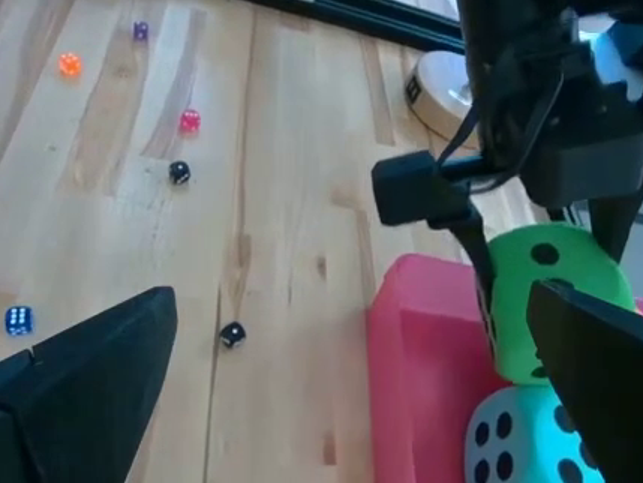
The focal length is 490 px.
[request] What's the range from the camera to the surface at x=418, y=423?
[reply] 0.365 meters
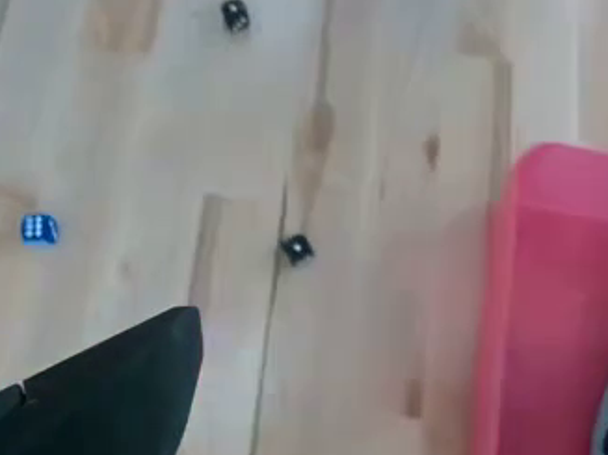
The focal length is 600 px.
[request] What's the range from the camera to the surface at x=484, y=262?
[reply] 0.339 meters
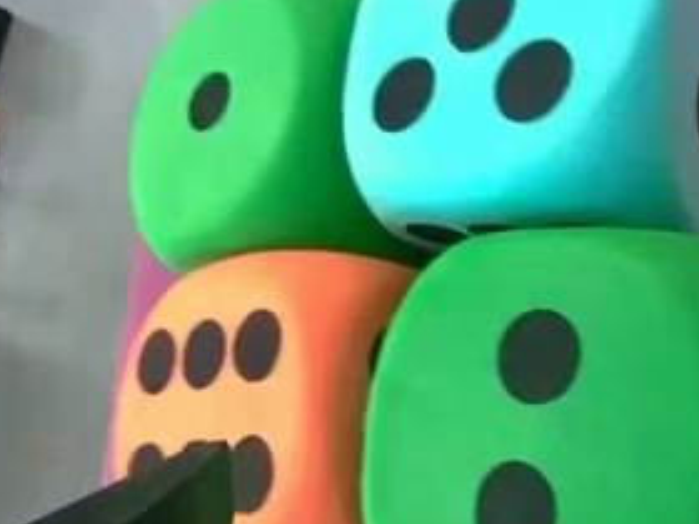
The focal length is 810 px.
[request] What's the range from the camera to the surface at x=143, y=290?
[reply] 0.245 meters
